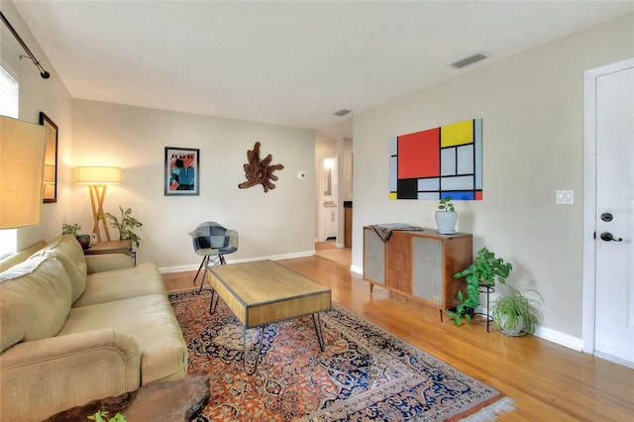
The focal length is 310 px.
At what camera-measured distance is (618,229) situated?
7.22 ft

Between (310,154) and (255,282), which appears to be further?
(310,154)

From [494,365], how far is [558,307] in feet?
2.73

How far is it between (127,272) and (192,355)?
1.00 meters

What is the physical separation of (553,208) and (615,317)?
86cm

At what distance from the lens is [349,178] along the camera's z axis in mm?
7402

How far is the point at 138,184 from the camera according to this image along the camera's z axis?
441 cm

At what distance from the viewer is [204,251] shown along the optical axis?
3.94 metres

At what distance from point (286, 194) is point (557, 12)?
4.28 metres

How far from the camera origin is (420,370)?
6.73 ft

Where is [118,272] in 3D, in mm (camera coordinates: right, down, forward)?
(-1729, 539, 2693)

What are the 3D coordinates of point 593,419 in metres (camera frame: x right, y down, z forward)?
(1.45, 1.09, 1.62)

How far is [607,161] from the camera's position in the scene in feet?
7.38

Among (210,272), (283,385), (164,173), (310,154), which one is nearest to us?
(283,385)

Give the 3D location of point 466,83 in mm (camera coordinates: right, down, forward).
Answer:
(1509, -1288, 3131)

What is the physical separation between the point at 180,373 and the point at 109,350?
1.23ft

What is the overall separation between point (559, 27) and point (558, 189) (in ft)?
4.00

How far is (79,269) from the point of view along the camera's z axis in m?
2.25

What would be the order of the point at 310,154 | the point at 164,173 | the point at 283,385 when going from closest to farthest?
the point at 283,385
the point at 164,173
the point at 310,154

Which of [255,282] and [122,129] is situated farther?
[122,129]

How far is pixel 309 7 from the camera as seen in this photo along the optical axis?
2078 mm

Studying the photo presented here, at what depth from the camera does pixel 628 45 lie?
2.13m

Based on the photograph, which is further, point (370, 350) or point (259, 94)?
point (259, 94)
